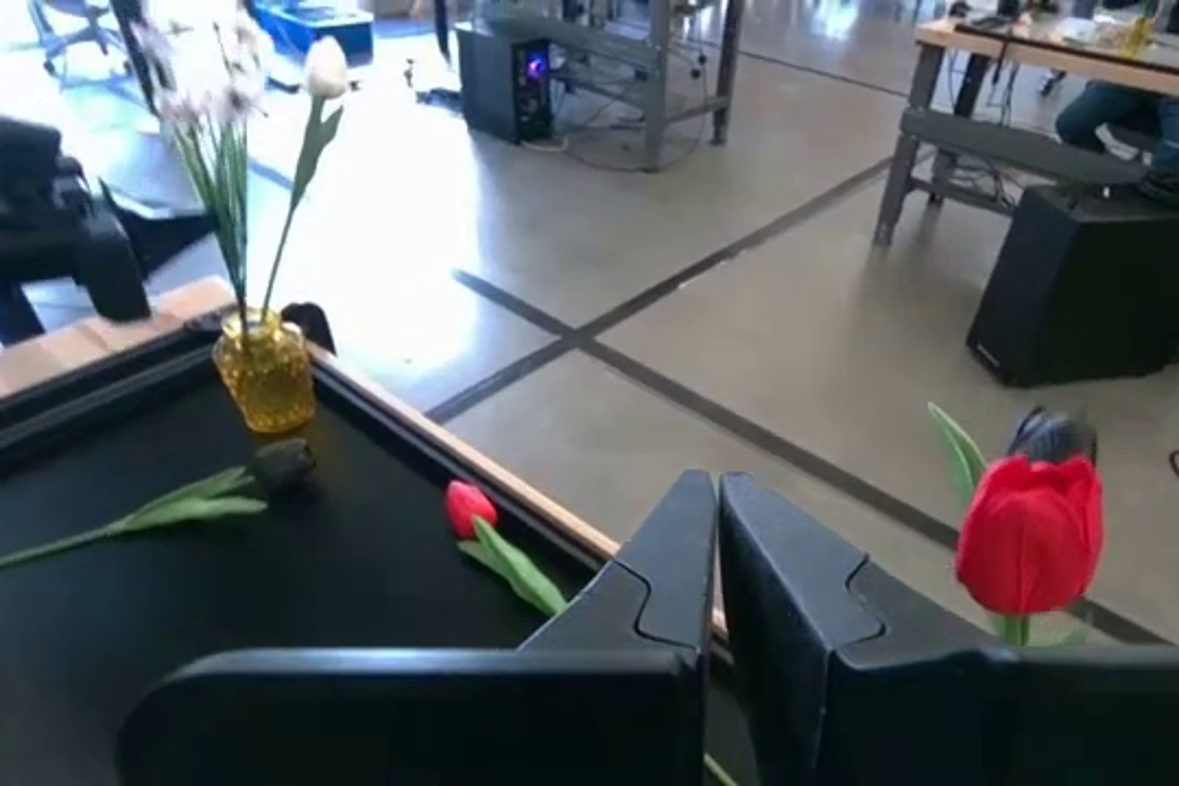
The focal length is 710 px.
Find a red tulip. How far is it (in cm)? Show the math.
Location: (1031, 531)
Endpoints: (1029, 461), (1029, 612)
Size in the image = 612 − 461 = 151 px
Actual size ≈ 4.1 cm
Depth = focal length × actual size / size in the image = 710 × 4.1 / 151 = 19.3 cm
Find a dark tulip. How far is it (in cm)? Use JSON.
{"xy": [280, 468], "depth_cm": 56.7}
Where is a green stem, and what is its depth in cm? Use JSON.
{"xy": [101, 533], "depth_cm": 53.1}
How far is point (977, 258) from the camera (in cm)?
284.2
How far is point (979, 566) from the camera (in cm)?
18.8
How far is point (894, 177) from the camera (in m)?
2.755
